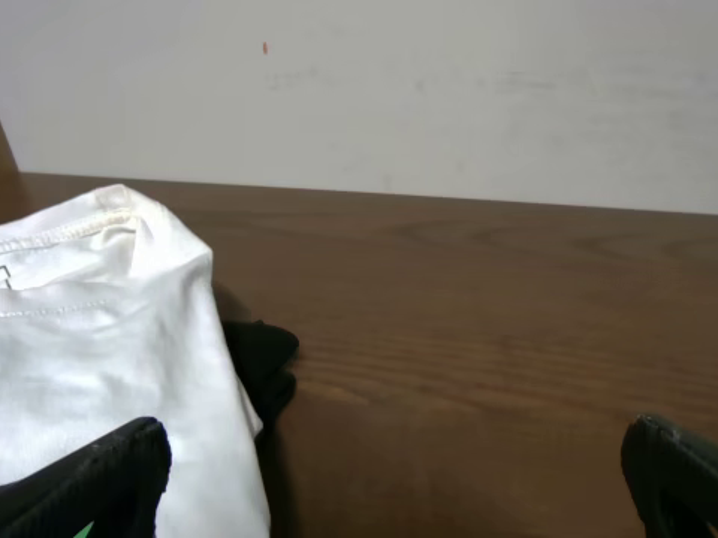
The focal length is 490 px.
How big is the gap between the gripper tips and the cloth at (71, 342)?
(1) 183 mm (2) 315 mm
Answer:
(1)
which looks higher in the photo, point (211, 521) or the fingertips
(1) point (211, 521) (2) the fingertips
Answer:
(2)
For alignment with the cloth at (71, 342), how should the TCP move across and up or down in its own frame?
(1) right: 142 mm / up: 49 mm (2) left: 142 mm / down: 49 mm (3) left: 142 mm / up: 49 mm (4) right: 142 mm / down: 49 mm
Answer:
(2)
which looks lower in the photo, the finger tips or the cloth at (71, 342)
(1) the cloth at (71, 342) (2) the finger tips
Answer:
(2)
